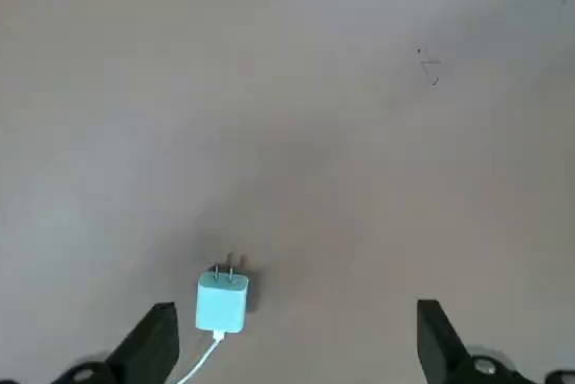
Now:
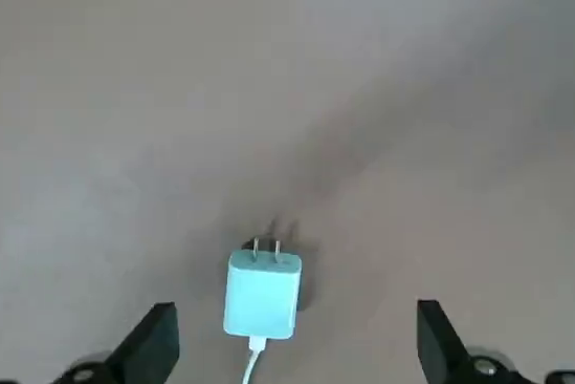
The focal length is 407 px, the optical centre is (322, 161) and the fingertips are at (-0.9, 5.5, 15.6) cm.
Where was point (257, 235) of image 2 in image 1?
[218, 263]
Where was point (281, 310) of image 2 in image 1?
[234, 314]
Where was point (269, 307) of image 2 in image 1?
[225, 313]
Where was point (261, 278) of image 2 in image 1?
[219, 294]
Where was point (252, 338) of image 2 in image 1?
[215, 331]
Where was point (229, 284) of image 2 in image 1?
[199, 297]
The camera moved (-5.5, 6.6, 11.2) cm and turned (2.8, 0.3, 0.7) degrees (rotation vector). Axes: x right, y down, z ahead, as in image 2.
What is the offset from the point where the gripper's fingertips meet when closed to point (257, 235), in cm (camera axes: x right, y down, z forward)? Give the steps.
Match in image 1: (218, 263)
Lens distortion: small
Without the rotation = (218, 263) rotated by (-2.8, -0.3, -0.7) degrees = (216, 286)
Disparity in y = 286 − 235 = 51 px
Pixels from centre = 286 − 161 = 125 px
Depth = (focal length × move down − pixels from centre × move ahead) ÷ disparity = (407 × 6.6 − 125 × 11.2) ÷ 51 = (2686.2 − 1400) ÷ 51 = 1286.2 ÷ 51 = 25.2 cm
Right of the camera = (x − centre x) × depth ÷ focal length = (257 − 322) × 25.2 ÷ 407 = -4.0 cm
Down from the camera = (y − centre y) × depth ÷ focal length = (235 − 161) × 25.2 ÷ 407 = 4.6 cm
Offset = (right, down, depth) − fingertips = (-4.0, 4.6, 25.2) − (-0.9, 5.5, 15.6) = (-3.1, -0.9, 9.6) cm
Between the fingers? no
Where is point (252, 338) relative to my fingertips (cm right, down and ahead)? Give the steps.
Match in image 1: (215, 331)
Lens distortion: small, but there's too little parallax to triangulate reliably
Estimated depth ≈ 25.0 cm
Right of the camera = (x − centre x) × depth ÷ focal length = (252 − 322) × 25.0 ÷ 407 = -4.3 cm
Down from the camera = (y − centre y) × depth ÷ focal length = (338 − 161) × 25.0 ÷ 407 = 10.9 cm
Offset = (right, down, depth) − fingertips = (-4.3, 10.9, 25.0) − (-0.9, 5.5, 15.6) = (-3.4, 5.4, 9.4) cm
Between the fingers? no
